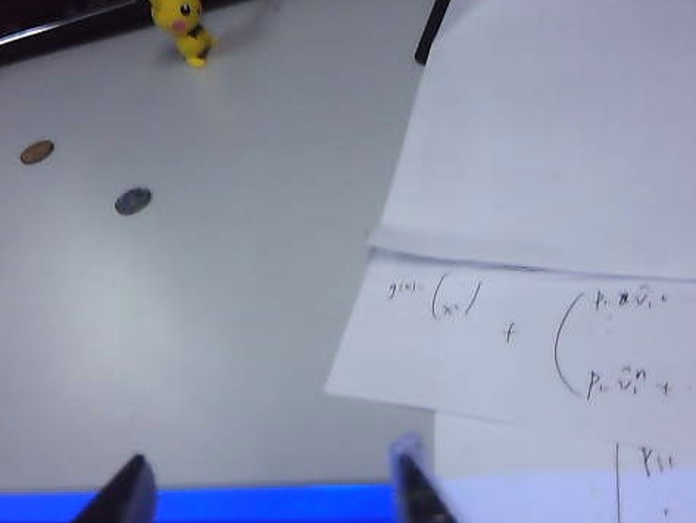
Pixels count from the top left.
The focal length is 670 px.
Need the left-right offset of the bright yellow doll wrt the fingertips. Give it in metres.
left: 0.091 m
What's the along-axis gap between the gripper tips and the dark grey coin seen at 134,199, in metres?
0.228 m
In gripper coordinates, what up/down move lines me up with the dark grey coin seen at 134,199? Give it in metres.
down: 0.095 m
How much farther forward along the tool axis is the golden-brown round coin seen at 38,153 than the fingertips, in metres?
0.289 m
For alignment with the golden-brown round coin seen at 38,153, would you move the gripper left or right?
left
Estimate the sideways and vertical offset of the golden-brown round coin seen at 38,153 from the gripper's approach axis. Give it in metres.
left: 0.173 m, down: 0.102 m
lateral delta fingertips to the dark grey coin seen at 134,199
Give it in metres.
left: 0.098 m
